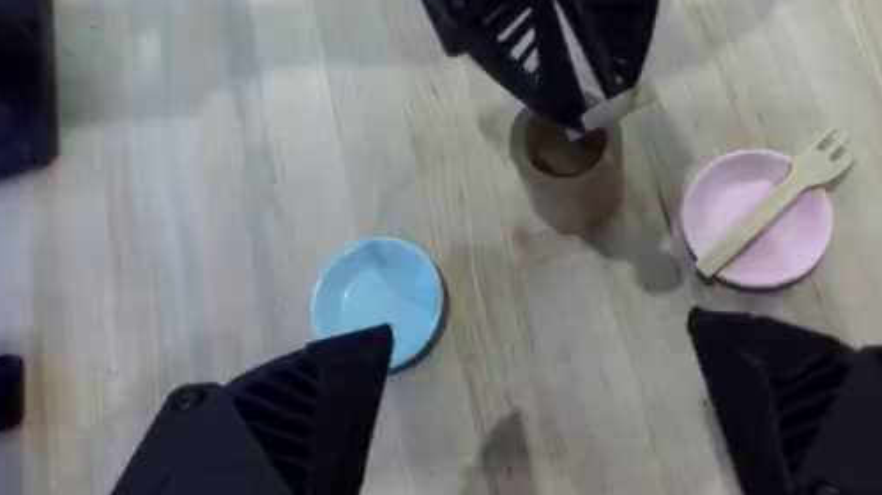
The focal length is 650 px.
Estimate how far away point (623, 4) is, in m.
0.227
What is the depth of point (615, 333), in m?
0.359
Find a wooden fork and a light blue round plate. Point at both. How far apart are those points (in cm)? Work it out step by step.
Wooden fork: at (821, 167), depth ≈ 34.9 cm
Light blue round plate: at (377, 287), depth ≈ 38.2 cm
Gap in the image plane ≈ 25.6 cm
Depth gap = 38.2 − 34.9 = 3.3 cm
Distance = √(gap in the image plane² + depth gap²) = √(25.6² + 3.3²) = 25.8 cm
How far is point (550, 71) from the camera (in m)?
0.233
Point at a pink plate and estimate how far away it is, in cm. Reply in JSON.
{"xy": [734, 184], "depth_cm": 36.6}
